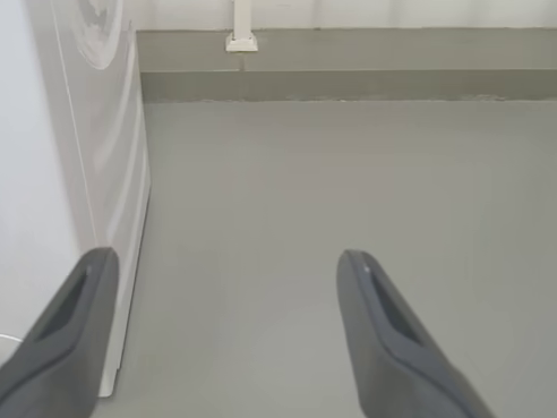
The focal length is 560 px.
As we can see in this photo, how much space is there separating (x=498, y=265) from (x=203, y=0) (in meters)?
0.797

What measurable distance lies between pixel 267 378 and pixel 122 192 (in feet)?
0.847

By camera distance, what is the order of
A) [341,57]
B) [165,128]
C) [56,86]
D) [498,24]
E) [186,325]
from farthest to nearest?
[498,24] > [341,57] > [165,128] > [186,325] > [56,86]

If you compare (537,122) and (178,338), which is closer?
(178,338)

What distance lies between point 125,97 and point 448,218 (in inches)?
19.30

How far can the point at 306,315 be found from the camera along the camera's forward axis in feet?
2.273

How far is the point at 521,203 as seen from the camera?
882 mm

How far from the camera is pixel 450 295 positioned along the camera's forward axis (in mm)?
730

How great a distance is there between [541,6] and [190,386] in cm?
116.1

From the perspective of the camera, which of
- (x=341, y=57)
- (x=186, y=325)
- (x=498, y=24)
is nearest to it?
(x=186, y=325)

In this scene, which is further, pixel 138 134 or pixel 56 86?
pixel 138 134

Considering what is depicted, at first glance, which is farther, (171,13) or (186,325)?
(171,13)

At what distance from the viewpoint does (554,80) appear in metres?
1.141

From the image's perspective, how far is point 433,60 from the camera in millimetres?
1145

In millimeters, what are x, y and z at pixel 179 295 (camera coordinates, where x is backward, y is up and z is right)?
(-705, -109, -127)

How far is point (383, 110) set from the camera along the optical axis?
108.0cm

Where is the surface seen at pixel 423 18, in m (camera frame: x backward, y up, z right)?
(-1.292, 0.428, 0.323)

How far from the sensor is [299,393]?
0.609 m

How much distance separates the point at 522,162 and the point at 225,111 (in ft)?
1.696

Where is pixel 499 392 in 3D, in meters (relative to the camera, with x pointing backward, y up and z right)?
(-0.629, -0.191, 0.227)

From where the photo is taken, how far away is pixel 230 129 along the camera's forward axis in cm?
101.2

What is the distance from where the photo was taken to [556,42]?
1234 millimetres

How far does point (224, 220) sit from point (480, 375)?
1.240ft
